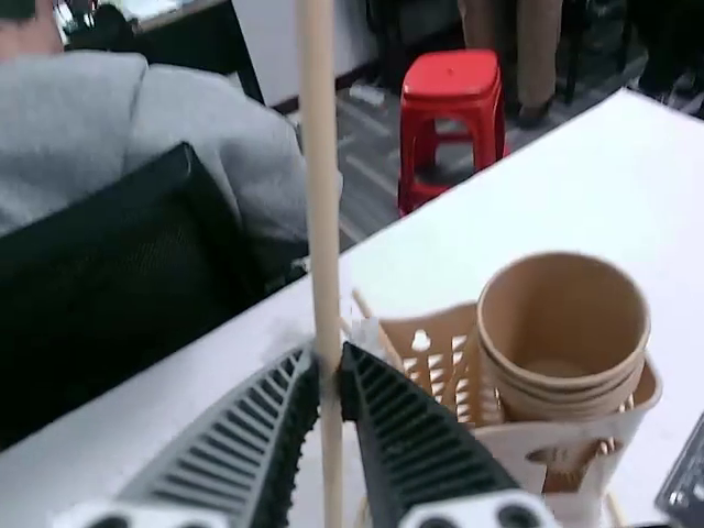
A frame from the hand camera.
closer to viewer the spot at x=72, y=221 vs the red stool at x=457, y=110	the spot at x=72, y=221
distance from camera to the cream basket at x=440, y=352	12in
the spot at x=327, y=358 observed depth	5in
distance from camera to the spot at x=465, y=444	4in
the spot at x=327, y=62 depth from viewpoint	4in
measured depth of the spot at x=462, y=444	4in
